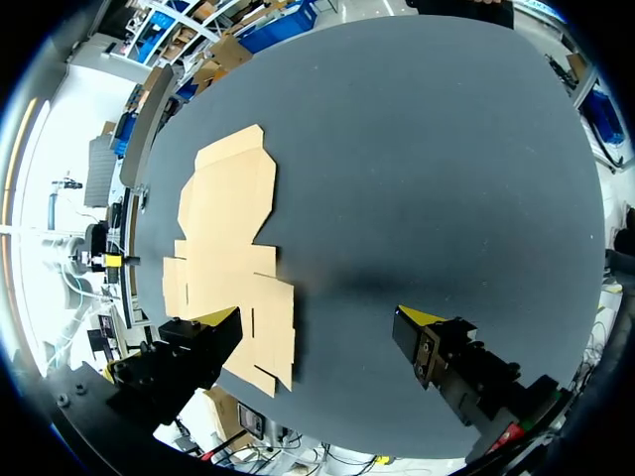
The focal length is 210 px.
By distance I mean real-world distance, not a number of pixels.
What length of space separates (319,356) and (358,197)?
0.592 ft

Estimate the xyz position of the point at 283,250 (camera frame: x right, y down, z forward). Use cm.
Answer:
(-4.3, 1.4, 24.3)

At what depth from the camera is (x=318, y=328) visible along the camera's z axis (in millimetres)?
216

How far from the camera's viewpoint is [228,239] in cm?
29.0

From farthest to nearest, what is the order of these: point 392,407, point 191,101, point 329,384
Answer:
point 191,101 > point 329,384 > point 392,407

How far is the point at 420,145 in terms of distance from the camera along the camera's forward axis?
0.585 ft

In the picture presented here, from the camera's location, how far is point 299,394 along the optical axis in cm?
22.2

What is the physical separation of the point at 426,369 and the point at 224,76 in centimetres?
62.4

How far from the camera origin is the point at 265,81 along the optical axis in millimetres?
290

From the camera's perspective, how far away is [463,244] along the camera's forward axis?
0.515 ft

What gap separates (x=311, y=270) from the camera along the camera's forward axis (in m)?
0.225

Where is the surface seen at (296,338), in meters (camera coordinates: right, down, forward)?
(-0.028, 0.119, 0.229)

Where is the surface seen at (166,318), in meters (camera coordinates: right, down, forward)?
(-0.402, 0.210, 0.408)

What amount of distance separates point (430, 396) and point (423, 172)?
234mm

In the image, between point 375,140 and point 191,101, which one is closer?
point 375,140

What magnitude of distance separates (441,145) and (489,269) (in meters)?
0.128

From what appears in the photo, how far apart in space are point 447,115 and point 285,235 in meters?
0.232

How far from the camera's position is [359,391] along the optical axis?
0.616 ft

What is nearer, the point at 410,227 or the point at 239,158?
the point at 410,227

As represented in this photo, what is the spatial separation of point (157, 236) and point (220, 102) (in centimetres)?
38.1

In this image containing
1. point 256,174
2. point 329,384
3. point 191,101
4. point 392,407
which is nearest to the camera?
point 392,407

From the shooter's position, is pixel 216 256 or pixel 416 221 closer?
pixel 416 221

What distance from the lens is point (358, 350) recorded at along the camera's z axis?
194 millimetres
